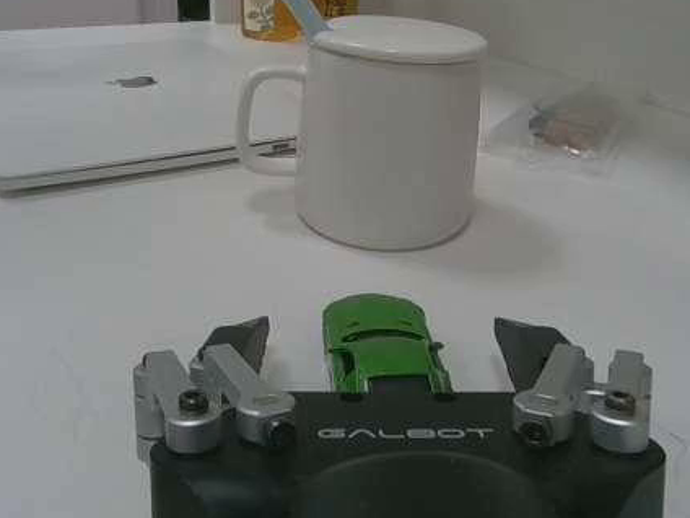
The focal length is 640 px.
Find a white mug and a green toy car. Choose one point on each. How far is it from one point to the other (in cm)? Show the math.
White mug: at (383, 168), depth ≈ 28.9 cm
Green toy car: at (379, 344), depth ≈ 20.0 cm
Difference across the image ≈ 5.9 cm
Depth difference = 28.9 - 20.0 = 8.9 cm
Straight-line distance = √(difference across the image² + depth difference²) = √(5.9² + 8.9²) = 10.7 cm
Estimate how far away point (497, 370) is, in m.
0.23
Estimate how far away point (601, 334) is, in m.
0.25
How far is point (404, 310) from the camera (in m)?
0.22
